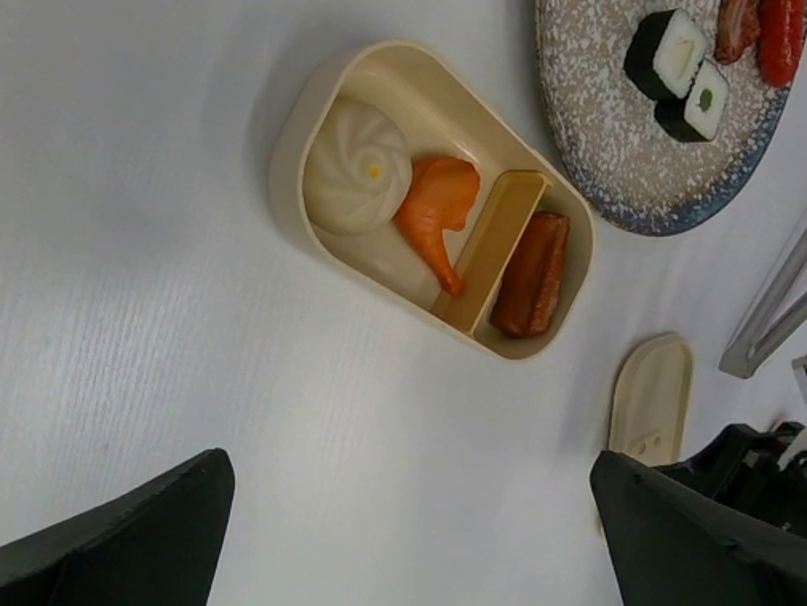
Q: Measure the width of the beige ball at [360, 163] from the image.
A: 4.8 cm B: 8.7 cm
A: A
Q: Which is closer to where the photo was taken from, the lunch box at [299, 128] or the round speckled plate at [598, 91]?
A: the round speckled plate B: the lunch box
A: B
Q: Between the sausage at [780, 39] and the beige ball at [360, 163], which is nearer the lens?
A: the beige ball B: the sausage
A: A
